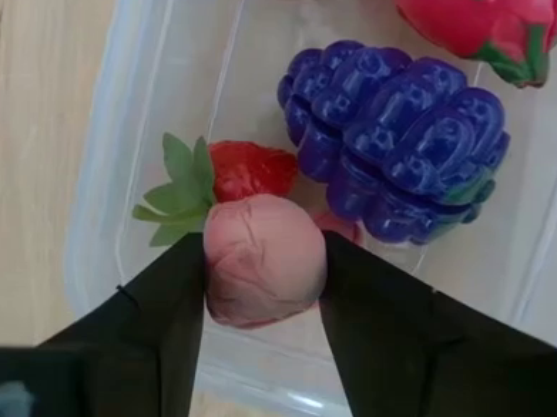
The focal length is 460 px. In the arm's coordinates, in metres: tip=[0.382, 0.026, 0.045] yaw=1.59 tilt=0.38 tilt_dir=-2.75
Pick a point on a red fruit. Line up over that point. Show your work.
Red fruit: pixel (255, 168)
Going straight down, the gripper lands at: (257, 249)
Offset right in the image ≈ -0.002 m
Offset up in the image ≈ 0.019 m
Image right, in the arm's axes = (cos(yaw), sin(yaw)) = (cos(1.59), sin(1.59)) = (-0.019, 1.000)
Image up, in the arm's axes = (-sin(yaw), cos(yaw)) = (-1.000, -0.019)
Move = offset right × image right + offset up × image up = -0.002 × (-0.019, 1.000) + 0.019 × (-1.000, -0.019) = (-0.019, -0.002) m
New position = tip + move = (0.382, 0.026) + (-0.019, -0.002) = (0.363, 0.024) m
Length of the move = √((-0.019)² + (-0.002)²) = 0.019 m
Lined up before moving (within 0.02 m)? 0.019 < 0.02, so yes
